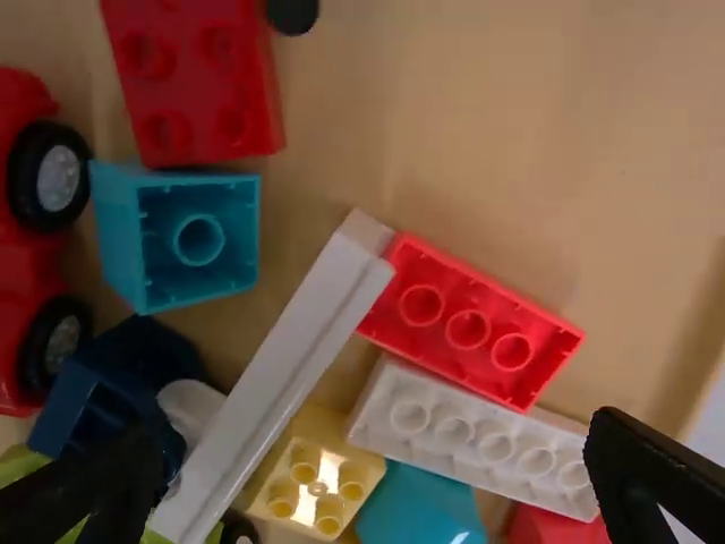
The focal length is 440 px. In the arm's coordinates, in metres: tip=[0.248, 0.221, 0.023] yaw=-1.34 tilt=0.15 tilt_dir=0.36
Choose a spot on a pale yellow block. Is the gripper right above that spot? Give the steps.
Pale yellow block: at (314, 477)
Where the gripper would land: (376, 353)
Offset right in the image ≈ -0.020 m
Offset up in the image ≈ -0.040 m
Image right, in the arm's axes = (cos(yaw), sin(yaw)) = (cos(-1.34), sin(-1.34)) = (0.229, -0.973)
Image up, in the arm's axes = (-sin(yaw), cos(yaw)) = (0.973, 0.229)
Move = offset right × image right + offset up × image up = -0.020 × (0.229, -0.973) + (-0.040) × (0.973, 0.229) = (-0.044, 0.010) m
New position = tip + move = (0.248, 0.221) + (-0.044, 0.010) = (0.204, 0.231) m
Distance to move = √((-0.044)² + 0.010²) = 0.045 m
Lined up (within 0.02 m)? 0.045 ≥ 0.02, so no
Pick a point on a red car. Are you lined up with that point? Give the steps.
Red car: at (34, 227)
Where the gripper would land: (376, 353)
Offset right in the image ≈ -0.084 m
Offset up in the image ≈ 0.041 m
Image right, in the arm's axes = (cos(yaw), sin(yaw)) = (cos(-1.34), sin(-1.34)) = (0.229, -0.973)
Image up, in the arm's axes = (-sin(yaw), cos(yaw)) = (0.973, 0.229)
Move = offset right × image right + offset up × image up = -0.084 × (0.229, -0.973) + 0.041 × (0.973, 0.229) = (0.021, 0.091) m
New position = tip + move = (0.248, 0.221) + (0.021, 0.091) = (0.269, 0.312) m
Distance to move = √(0.021² + 0.091²) = 0.093 m
Lined up (within 0.02 m)? 0.093 ≥ 0.02, so no
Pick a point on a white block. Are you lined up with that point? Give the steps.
White block: at (470, 435)
Where the gripper would land: (376, 353)
Offset right in the image ≈ 0.030 m
Offset up in the image ≈ -0.030 m
Image right, in the arm's axes = (cos(yaw), sin(yaw)) = (cos(-1.34), sin(-1.34)) = (0.229, -0.973)
Image up, in the arm's axes = (-sin(yaw), cos(yaw)) = (0.973, 0.229)
Move = offset right × image right + offset up × image up = 0.030 × (0.229, -0.973) + (-0.030) × (0.973, 0.229) = (-0.022, -0.036) m
New position = tip + move = (0.248, 0.221) + (-0.022, -0.036) = (0.226, 0.185) m
Distance to move = √((-0.022)² + (-0.036)²) = 0.042 m
Lined up (within 0.02 m)? 0.042 ≥ 0.02, so no
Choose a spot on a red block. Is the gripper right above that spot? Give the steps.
Red block: at (470, 321)
Where the gripper would land: (376, 353)
Offset right in the image ≈ 0.028 m
Offset up in the image ≈ 0.009 m
Image right, in the arm's axes = (cos(yaw), sin(yaw)) = (cos(-1.34), sin(-1.34)) = (0.229, -0.973)
Image up, in the arm's axes = (-sin(yaw), cos(yaw)) = (0.973, 0.229)
Move = offset right × image right + offset up × image up = 0.028 × (0.229, -0.973) + 0.009 × (0.973, 0.229) = (0.015, -0.025) m
New position = tip + move = (0.248, 0.221) + (0.015, -0.025) = (0.263, 0.196) m
Distance to move = √(0.015² + (-0.025)²) = 0.029 m
Lined up (within 0.02 m)? 0.029 ≥ 0.02, so no
